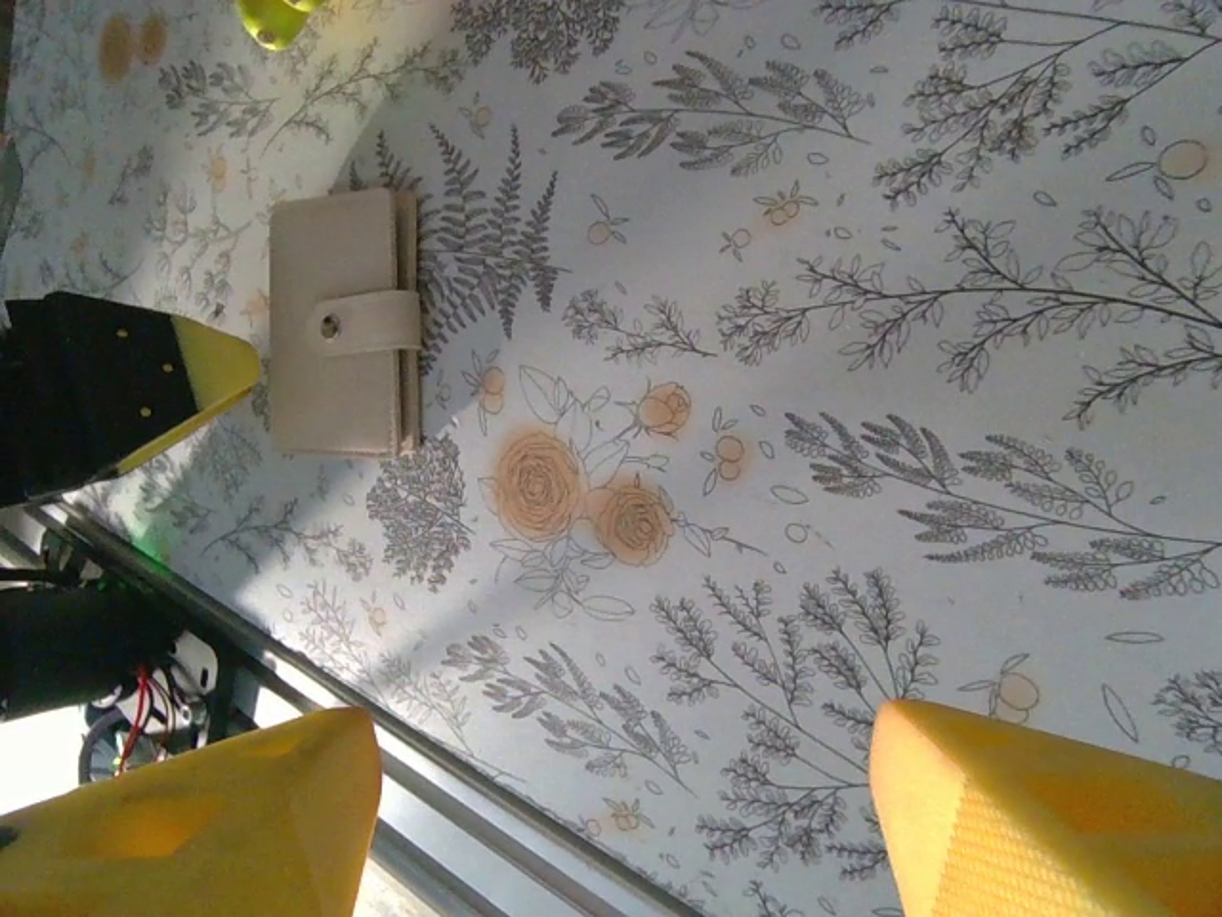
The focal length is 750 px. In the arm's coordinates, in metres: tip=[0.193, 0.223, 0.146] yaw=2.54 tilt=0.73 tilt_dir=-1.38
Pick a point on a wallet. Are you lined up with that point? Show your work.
Wallet: pixel (346, 304)
Where the gripper would land, going straight down: (881, 599)
Gap right in the image ≈ -0.191 m
Gap up in the image ≈ 0.107 m
Image right, in the arm's axes = (cos(yaw), sin(yaw)) = (cos(2.54), sin(2.54)) = (-0.824, 0.566)
Image up, in the arm's axes = (-sin(yaw), cos(yaw)) = (-0.566, -0.824)
Move = gap right × image right + gap up × image up = -0.191 × (-0.824, 0.566) + 0.107 × (-0.566, -0.824) = (0.097, -0.196) m
Goal = tip + move = (0.193, 0.223) + (0.097, -0.196) = (0.290, 0.027) m
Length of the move = √(0.097² + (-0.196)²) = 0.219 m
Lined up (within 0.02 m)? 0.219 ≥ 0.02, so no
